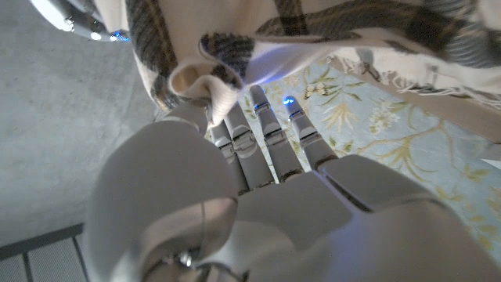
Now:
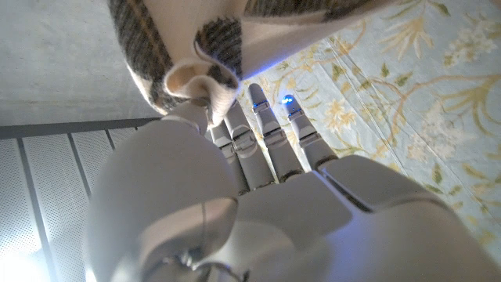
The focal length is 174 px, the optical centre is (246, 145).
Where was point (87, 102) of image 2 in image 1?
[54, 211]
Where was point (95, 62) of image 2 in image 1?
[68, 169]
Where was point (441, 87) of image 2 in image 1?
[376, 149]
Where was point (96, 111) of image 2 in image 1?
[64, 218]
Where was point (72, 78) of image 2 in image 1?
[40, 190]
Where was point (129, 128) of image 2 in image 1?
hidden
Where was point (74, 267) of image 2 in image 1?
out of view
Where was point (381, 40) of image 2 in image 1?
[322, 120]
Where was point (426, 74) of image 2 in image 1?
[362, 141]
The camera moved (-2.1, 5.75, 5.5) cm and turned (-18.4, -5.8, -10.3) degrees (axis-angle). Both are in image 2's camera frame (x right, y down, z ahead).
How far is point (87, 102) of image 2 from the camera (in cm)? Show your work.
Same point in image 1: (54, 211)
Lens distortion: small, but non-square pixels can throw off triangulation
Estimated depth ≈ 116.2 cm
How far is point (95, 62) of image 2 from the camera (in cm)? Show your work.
Same point in image 1: (68, 169)
Lens distortion: small, but non-square pixels can throw off triangulation
Estimated depth ≈ 100.9 cm
